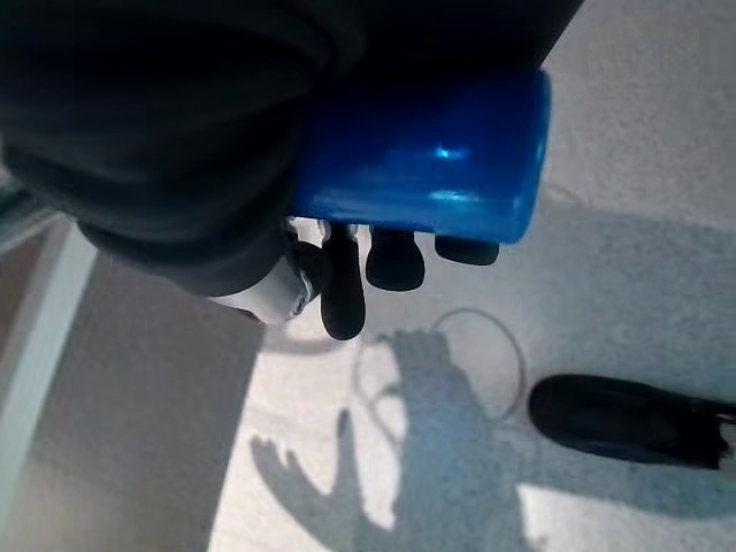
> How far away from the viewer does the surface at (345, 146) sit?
Maybe 75 millimeters.
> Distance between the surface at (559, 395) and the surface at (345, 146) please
Close to 383 millimeters.
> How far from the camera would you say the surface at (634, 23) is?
Somewhere near 445 millimeters.
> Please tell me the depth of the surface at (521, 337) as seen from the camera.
Approximately 395 millimeters.
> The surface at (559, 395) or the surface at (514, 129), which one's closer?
The surface at (514, 129) is in front.
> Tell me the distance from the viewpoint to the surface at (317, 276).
113 millimeters.
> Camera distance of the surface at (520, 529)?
The surface at (520, 529) sits about 352 millimeters away.
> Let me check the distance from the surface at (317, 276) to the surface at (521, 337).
Around 348 millimeters, point to point.
